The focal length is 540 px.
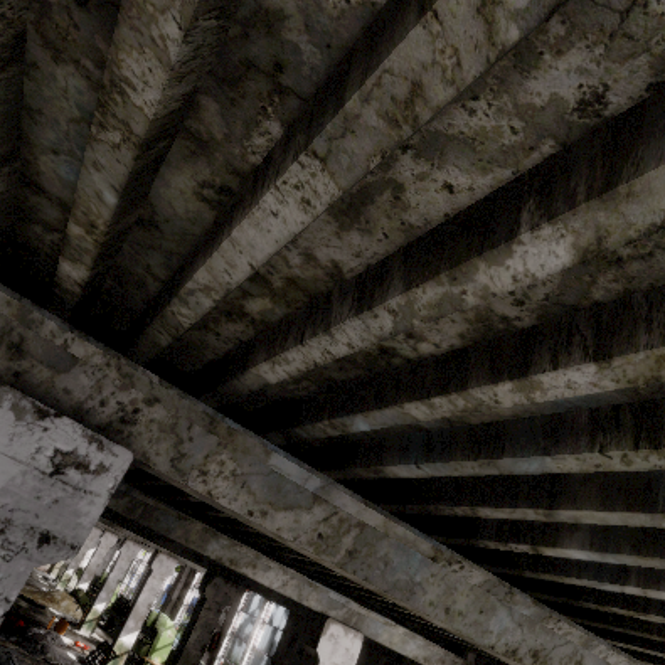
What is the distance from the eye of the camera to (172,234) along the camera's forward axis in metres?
2.25

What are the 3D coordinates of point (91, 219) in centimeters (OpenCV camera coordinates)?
(-94, -44, 205)

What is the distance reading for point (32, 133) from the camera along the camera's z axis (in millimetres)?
2004

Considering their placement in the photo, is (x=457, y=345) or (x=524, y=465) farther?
(x=524, y=465)

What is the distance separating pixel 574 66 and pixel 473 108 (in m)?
0.23

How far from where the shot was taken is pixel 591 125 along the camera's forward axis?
122 centimetres

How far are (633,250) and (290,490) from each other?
2.33 m

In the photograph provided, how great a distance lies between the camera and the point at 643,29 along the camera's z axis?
1.03 metres

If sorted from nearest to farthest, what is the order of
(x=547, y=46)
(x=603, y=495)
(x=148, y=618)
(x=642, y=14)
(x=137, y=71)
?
(x=642, y=14)
(x=547, y=46)
(x=137, y=71)
(x=603, y=495)
(x=148, y=618)

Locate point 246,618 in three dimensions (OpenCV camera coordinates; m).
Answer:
(-6.33, 20.73, 39.14)

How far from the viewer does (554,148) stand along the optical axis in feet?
4.26

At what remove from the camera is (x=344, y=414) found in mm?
2791

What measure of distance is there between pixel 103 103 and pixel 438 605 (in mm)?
3506

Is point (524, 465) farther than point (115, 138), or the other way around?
point (524, 465)

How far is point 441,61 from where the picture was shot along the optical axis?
104 centimetres

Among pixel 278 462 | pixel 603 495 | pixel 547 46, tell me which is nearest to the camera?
pixel 547 46

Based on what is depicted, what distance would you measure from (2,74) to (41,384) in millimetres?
1567

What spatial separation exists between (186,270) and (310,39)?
1.25 meters

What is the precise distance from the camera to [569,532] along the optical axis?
3214 mm

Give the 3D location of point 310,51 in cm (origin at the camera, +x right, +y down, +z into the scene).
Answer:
(-6, -69, 130)

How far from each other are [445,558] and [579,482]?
124 cm

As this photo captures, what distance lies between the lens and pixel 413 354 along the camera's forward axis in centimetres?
234

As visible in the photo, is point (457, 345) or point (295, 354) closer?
point (457, 345)
